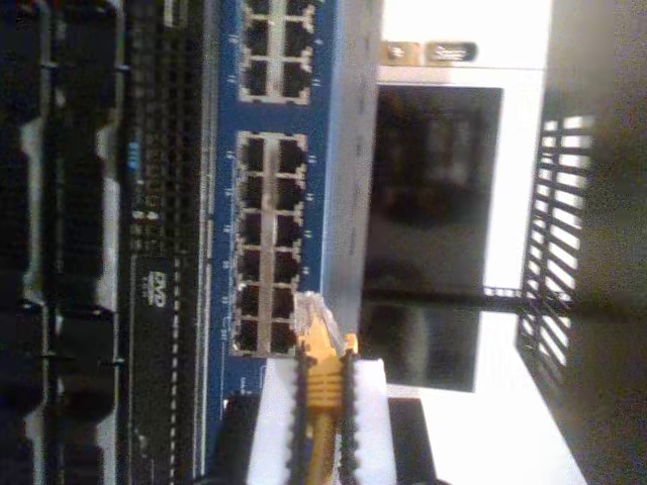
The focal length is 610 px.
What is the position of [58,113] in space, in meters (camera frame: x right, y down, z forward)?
(-0.097, -0.045, 0.222)

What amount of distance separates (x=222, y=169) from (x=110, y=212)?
0.043m

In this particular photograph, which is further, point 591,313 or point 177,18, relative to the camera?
point 591,313

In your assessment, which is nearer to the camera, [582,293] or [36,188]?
[36,188]

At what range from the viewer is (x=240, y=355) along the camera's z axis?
0.794ft

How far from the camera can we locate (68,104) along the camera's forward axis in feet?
0.727

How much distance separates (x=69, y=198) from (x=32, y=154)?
2.0 cm

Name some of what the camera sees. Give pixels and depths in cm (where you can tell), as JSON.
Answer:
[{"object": "cable", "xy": [322, 389]}, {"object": "blue network switch", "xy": [264, 253], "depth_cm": 23.5}]

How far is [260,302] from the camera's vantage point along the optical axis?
0.781 ft

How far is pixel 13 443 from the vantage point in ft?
0.790

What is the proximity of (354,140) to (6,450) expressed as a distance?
0.208m

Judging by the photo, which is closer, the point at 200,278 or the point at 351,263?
the point at 200,278

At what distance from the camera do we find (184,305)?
9.05 inches

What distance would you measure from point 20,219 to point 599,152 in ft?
1.167

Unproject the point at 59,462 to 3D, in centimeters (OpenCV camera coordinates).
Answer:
(-10.6, 8.6, 24.1)

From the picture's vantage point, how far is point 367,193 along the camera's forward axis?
41.7 cm

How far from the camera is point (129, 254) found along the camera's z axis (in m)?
0.228

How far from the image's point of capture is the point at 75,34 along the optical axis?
21.9cm
